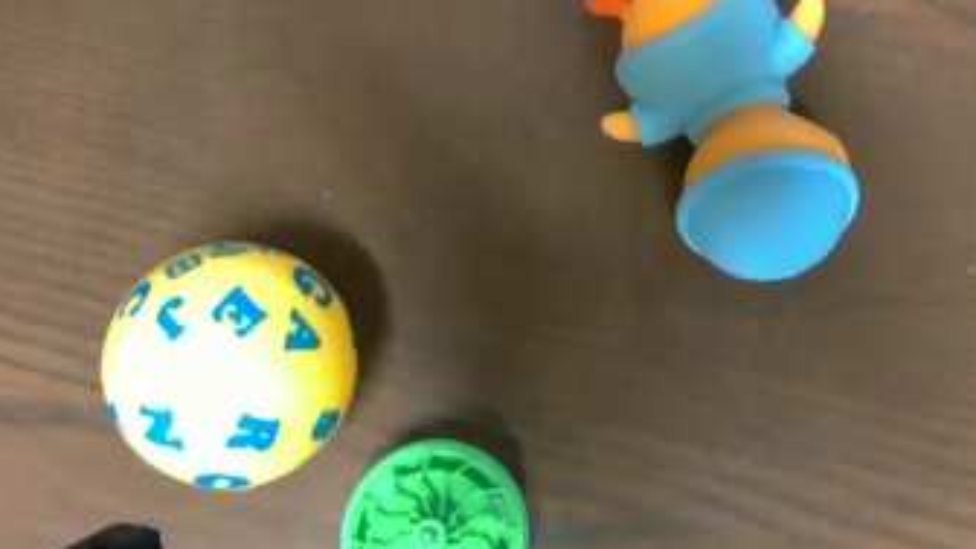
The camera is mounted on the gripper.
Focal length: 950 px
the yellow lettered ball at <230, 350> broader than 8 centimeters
No.
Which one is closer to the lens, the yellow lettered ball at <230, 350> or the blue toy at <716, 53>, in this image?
The yellow lettered ball.
